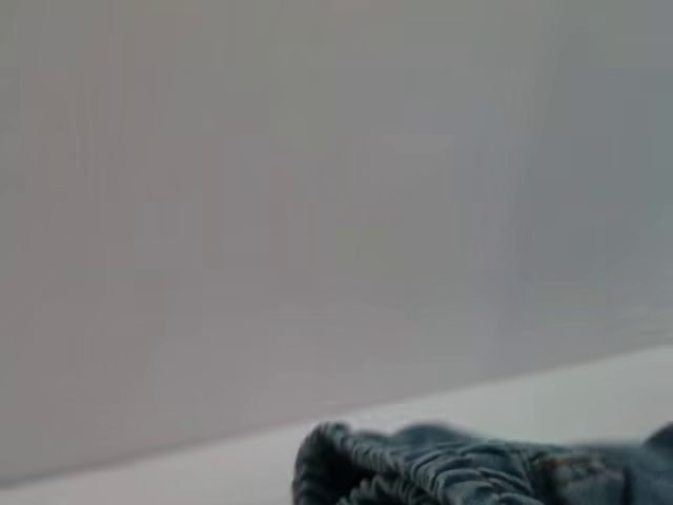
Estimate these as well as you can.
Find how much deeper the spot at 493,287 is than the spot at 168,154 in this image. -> Roughly 134 millimeters.
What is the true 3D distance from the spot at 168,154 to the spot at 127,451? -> I get 205 millimeters.
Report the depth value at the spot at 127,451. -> Depth: 440 millimeters.
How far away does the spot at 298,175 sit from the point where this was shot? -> Looks like 435 millimeters.
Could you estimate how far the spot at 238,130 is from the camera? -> About 411 millimeters.
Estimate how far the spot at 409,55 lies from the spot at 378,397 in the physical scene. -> I get 259 millimeters.
